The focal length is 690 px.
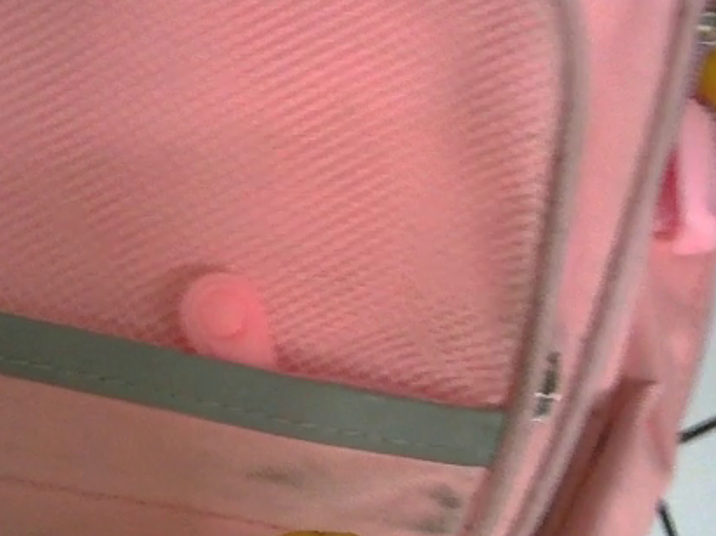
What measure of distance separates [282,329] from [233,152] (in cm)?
3.2

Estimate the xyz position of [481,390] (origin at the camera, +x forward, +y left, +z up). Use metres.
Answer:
(0.126, -0.022, -0.022)

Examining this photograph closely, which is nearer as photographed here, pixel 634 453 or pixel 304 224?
pixel 304 224

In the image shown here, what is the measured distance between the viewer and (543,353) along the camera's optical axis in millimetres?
128

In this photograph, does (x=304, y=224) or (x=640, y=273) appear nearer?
(x=304, y=224)

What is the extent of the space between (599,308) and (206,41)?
93mm

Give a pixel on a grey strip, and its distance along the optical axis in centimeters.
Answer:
(131, 371), 11.4 centimeters

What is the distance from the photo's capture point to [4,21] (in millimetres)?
112

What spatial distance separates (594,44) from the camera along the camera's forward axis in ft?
0.479

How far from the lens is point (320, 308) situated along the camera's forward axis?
0.122 m

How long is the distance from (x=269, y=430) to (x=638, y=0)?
0.115 m

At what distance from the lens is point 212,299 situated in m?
0.116

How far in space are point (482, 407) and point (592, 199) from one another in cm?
5.0

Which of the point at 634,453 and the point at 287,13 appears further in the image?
the point at 634,453

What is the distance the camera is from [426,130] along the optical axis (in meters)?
0.125

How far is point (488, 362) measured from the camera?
0.126 meters

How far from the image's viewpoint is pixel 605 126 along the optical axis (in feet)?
0.482

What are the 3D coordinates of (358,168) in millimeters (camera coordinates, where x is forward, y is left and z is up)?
(123, 0, 17)
